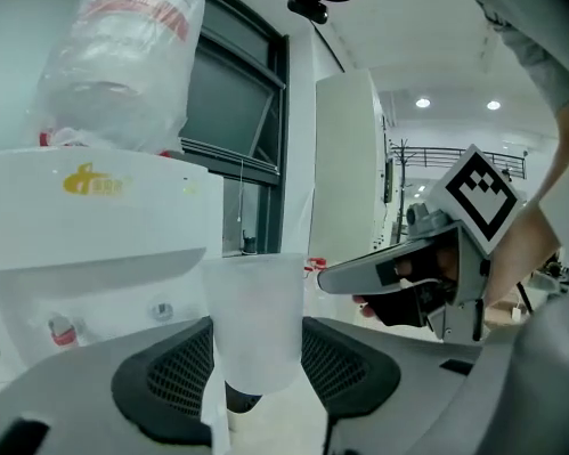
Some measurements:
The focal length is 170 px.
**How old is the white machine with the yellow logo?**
Can't tell from the photo

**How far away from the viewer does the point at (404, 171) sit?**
~241.3 cm

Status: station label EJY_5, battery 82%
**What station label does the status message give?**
The station label is EJY_5.

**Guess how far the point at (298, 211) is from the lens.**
~130.8 cm

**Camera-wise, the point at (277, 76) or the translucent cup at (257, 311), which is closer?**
The translucent cup at (257, 311)

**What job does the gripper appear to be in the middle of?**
Getting water from a dispenser

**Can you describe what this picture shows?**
A gripper with black textured fingers holds a translucent cup in front of a white water dispenser, while another hand-held gripper with a black-and-white marker is visible on the right of a bright indoor room.

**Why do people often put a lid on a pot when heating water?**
A lid keeps the heat in, so the water boils faster.

